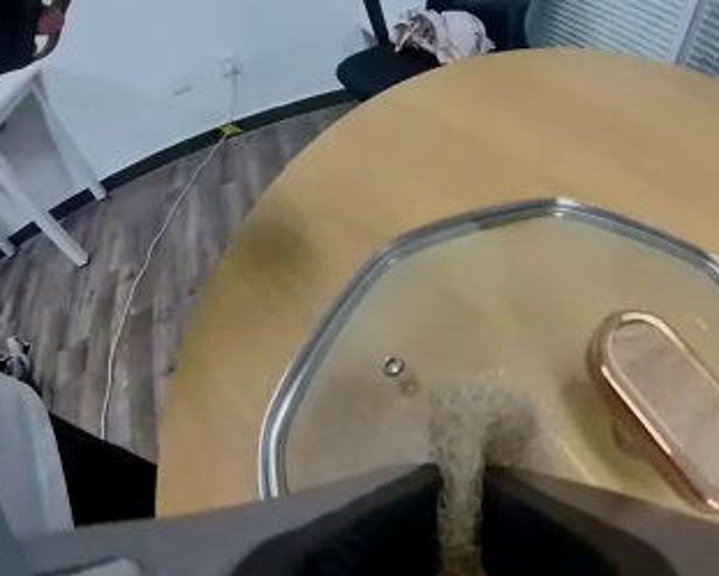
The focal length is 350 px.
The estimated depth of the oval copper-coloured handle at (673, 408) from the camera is 7.1 cm.
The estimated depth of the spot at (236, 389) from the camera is 18.6 cm.
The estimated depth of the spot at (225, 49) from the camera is 153.1 cm.
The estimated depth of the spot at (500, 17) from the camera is 74.5 cm.
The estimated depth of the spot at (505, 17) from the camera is 72.9 cm.
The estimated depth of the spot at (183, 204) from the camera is 158.5 cm.
